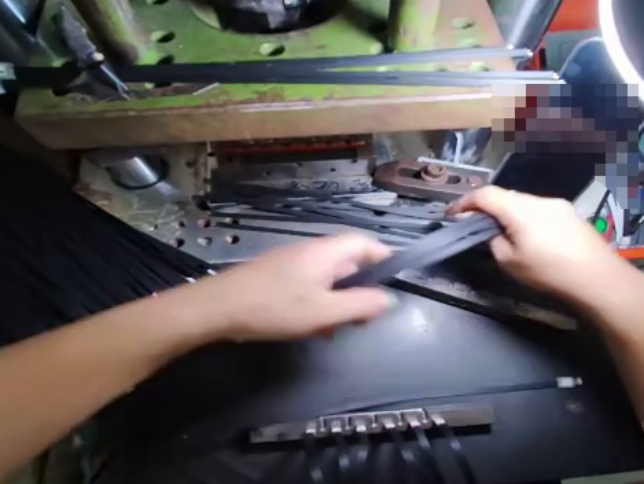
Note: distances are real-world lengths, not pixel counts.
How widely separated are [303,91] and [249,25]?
0.358 ft

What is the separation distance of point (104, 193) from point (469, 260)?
36.0cm

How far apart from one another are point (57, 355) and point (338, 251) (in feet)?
0.489

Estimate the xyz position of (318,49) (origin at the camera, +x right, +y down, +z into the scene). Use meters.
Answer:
(0.000, -0.137, 0.263)

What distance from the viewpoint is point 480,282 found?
35.0 cm

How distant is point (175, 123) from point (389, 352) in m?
0.257

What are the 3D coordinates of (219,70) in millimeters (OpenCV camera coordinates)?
(-53, -117, 255)

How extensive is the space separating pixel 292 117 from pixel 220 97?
37 millimetres

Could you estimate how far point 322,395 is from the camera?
1.033ft

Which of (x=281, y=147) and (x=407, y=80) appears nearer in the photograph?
(x=407, y=80)

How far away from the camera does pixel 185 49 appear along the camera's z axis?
26.7 centimetres

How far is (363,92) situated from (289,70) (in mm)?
44

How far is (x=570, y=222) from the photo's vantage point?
263mm

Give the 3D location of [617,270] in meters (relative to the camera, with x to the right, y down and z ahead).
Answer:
(0.177, 0.023, 0.243)

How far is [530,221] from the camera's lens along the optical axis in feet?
0.869

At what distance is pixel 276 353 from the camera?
1.079 ft

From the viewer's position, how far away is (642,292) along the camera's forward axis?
23.7 cm

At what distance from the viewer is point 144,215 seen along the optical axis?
0.431m

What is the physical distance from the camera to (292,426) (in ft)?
0.947
